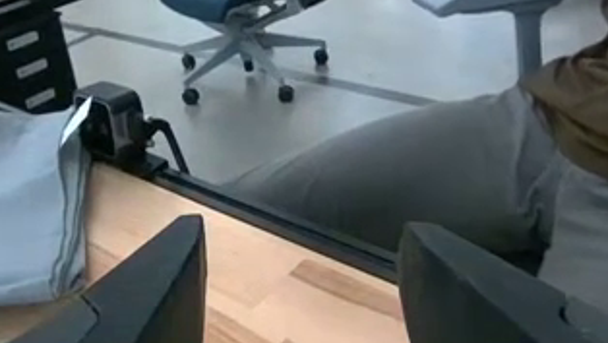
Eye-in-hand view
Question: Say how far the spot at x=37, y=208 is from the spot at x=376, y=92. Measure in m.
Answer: 2.031 metres

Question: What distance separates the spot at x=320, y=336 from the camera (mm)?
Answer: 286 millimetres

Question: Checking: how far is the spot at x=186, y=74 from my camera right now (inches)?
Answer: 101.8 inches

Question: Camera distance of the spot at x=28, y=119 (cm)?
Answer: 45.6 centimetres

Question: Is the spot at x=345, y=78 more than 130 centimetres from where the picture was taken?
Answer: yep

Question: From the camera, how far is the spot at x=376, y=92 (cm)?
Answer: 232.4 centimetres

